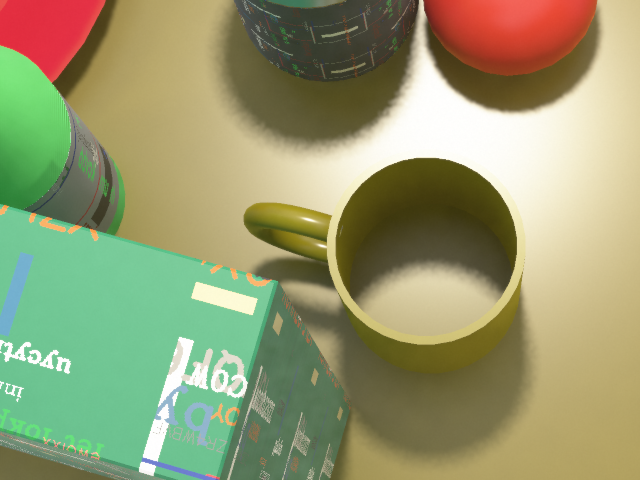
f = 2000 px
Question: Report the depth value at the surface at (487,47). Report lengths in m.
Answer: approximately 0.761 m

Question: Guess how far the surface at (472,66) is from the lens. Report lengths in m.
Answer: approximately 0.780 m

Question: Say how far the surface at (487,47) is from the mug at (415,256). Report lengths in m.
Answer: approximately 0.090 m

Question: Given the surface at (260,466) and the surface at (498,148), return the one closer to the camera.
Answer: the surface at (260,466)

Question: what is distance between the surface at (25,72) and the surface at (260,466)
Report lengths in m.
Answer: approximately 0.188 m

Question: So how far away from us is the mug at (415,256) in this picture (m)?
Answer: approximately 0.793 m

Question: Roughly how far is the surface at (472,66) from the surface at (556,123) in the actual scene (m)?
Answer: approximately 0.047 m

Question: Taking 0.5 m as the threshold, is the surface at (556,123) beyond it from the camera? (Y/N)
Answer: Y

